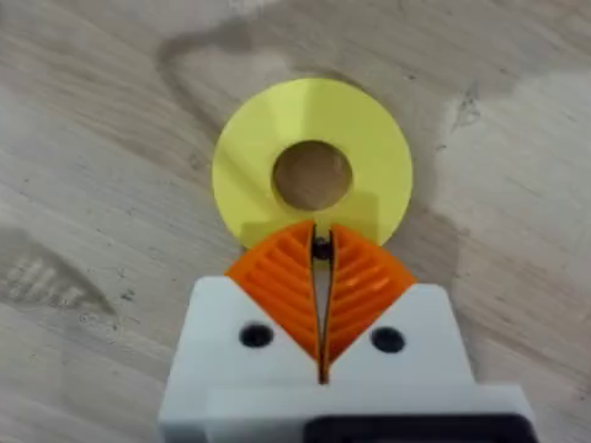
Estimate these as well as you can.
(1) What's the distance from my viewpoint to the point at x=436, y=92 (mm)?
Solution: ~201 millimeters
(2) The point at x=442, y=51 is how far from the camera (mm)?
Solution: ~196 millimeters
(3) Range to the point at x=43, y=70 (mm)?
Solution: ~205 millimeters
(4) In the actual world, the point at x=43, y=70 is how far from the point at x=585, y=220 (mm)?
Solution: ~265 millimeters
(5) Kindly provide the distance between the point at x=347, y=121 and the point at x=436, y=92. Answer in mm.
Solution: ~45 millimeters
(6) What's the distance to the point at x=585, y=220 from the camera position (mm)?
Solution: ~217 millimeters
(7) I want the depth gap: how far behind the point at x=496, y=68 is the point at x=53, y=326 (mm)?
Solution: ~51 millimeters
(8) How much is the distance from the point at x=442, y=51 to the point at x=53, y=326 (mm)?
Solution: ~241 millimeters
